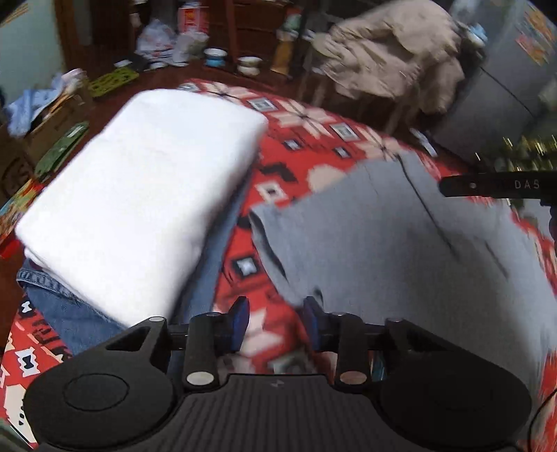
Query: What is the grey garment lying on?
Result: A red patterned cloth
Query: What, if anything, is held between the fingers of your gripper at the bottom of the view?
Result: Nothing that can be seen
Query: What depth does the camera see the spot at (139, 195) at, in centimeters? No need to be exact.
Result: 16 centimetres.
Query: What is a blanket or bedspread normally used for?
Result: Covering a bed
